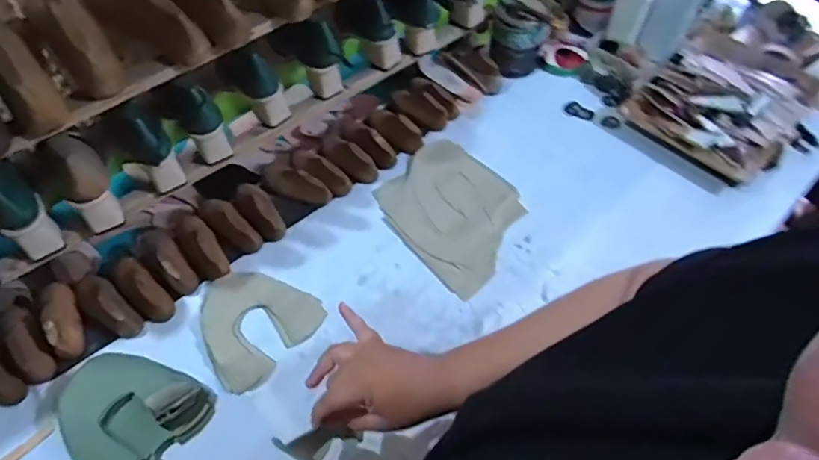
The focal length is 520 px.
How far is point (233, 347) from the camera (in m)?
0.795
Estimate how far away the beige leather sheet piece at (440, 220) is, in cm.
91.1
